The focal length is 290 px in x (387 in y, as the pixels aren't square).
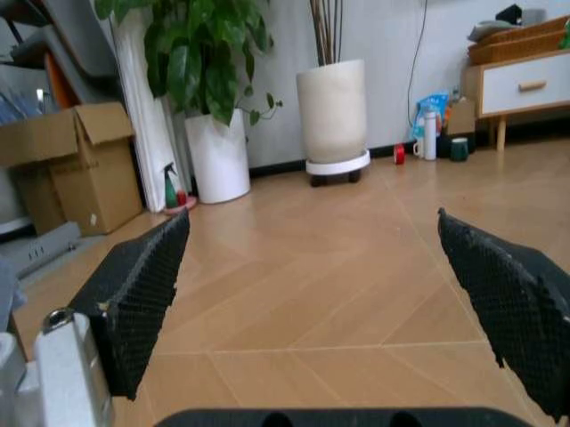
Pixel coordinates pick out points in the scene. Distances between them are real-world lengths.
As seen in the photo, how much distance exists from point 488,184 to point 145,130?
1.884 m

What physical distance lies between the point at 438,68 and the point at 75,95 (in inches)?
96.83

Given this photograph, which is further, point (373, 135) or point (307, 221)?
point (373, 135)

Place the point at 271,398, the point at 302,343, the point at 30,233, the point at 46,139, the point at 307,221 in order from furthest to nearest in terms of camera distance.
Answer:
the point at 30,233 → the point at 46,139 → the point at 307,221 → the point at 302,343 → the point at 271,398

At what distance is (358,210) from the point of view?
4.324 ft

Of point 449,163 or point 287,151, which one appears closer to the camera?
point 449,163

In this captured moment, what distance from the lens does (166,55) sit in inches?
64.06

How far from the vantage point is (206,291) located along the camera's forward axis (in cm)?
94.7

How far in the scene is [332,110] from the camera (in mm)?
1579

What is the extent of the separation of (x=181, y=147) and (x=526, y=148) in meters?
2.184

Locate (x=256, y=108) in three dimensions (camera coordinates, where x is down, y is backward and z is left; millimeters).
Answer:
(-609, -2192, 197)

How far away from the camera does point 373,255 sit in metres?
0.950

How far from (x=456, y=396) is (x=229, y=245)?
0.913 m

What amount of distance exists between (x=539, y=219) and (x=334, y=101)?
3.162ft

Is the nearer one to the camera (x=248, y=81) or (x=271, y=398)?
(x=271, y=398)

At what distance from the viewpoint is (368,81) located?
78.98 inches

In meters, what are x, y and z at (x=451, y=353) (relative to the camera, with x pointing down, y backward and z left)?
(0.208, -0.576, -0.342)

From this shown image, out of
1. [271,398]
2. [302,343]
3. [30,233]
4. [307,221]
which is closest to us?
[271,398]

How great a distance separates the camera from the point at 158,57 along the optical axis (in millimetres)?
1586

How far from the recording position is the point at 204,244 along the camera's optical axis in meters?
1.294

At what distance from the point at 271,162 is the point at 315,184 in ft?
1.987

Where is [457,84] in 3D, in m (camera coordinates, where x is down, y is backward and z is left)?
(-0.654, -1.907, -1.166)

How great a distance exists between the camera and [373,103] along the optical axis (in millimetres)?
2033
